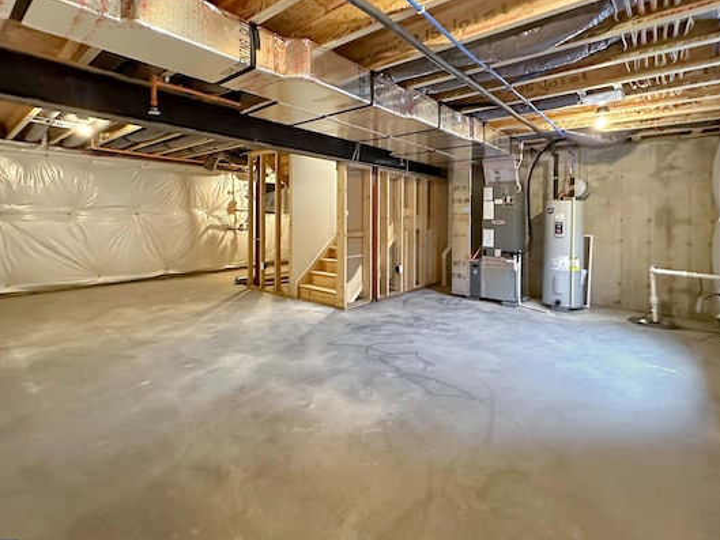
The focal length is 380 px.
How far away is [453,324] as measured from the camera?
14.2ft

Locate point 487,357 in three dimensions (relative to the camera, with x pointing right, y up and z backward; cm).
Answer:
(108, -72, -331)

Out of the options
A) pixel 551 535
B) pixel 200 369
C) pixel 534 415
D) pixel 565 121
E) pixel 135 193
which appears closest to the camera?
pixel 551 535

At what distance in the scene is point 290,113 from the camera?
118 inches

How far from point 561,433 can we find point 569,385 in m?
0.71

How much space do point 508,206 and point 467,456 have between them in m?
4.08

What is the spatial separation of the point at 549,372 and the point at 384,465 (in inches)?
69.2

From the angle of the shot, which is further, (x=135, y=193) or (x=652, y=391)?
(x=135, y=193)

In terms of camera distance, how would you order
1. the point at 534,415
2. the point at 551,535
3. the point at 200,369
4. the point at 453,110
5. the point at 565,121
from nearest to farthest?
1. the point at 551,535
2. the point at 534,415
3. the point at 200,369
4. the point at 453,110
5. the point at 565,121

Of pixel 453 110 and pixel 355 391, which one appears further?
pixel 453 110

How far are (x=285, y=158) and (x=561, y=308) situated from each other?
14.7ft

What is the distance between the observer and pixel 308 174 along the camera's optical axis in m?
5.56

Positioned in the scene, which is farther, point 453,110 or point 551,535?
point 453,110

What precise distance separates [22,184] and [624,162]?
337 inches

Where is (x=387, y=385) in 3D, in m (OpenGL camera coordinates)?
(0.19, -0.80, -2.73)

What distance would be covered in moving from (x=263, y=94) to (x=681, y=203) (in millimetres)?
5231

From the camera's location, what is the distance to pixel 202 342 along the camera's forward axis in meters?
3.60

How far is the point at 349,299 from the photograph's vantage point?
520cm

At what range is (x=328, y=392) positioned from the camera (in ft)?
8.56

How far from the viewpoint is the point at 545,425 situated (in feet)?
7.34

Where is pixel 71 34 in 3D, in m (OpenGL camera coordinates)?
(-1.31, 1.07, -1.63)

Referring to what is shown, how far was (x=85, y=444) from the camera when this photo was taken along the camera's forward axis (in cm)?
198

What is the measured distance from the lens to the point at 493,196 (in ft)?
17.8
